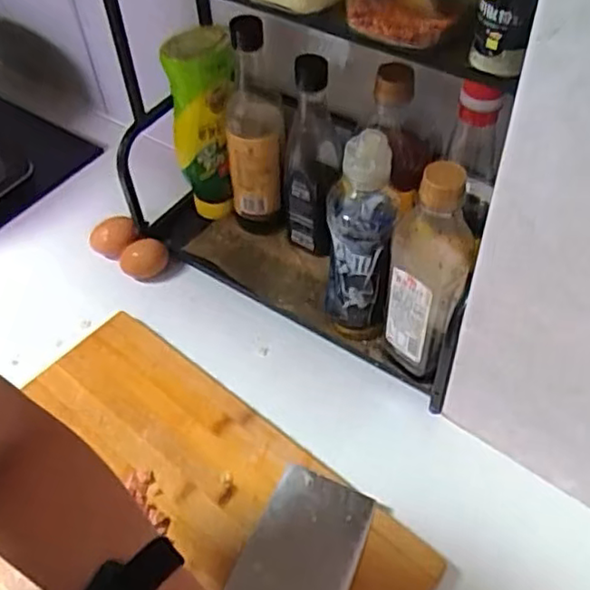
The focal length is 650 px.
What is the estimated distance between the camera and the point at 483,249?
0.450m

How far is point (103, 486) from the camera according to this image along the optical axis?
0.386 meters

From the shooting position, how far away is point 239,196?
2.441 ft

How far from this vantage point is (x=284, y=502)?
574 mm

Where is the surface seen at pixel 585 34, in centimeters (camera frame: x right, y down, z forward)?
(14.1, -12.7, 30.5)

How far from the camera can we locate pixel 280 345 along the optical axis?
0.702 metres

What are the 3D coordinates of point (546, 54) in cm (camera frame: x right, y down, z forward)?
(13.0, -12.4, 32.5)

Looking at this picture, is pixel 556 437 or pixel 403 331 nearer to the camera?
pixel 556 437

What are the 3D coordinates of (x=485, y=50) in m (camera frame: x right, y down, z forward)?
(0.123, -0.158, 0.409)

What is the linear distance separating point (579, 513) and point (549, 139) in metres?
0.370

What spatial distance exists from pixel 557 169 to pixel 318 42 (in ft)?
1.270

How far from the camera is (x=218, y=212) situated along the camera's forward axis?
79.5 cm

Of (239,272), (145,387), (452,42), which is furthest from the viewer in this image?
(239,272)

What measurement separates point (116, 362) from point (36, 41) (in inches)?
21.31

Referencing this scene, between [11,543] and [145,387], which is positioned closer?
[11,543]

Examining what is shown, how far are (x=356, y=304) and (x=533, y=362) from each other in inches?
7.75

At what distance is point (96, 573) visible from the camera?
14.28 inches

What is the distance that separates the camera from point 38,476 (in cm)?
35.7

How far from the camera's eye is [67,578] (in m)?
0.369

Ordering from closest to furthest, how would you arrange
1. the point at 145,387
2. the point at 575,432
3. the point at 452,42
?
1. the point at 452,42
2. the point at 575,432
3. the point at 145,387

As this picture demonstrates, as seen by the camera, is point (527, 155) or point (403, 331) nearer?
point (527, 155)

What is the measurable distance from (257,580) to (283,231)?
1.275 ft

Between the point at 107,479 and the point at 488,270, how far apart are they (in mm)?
288
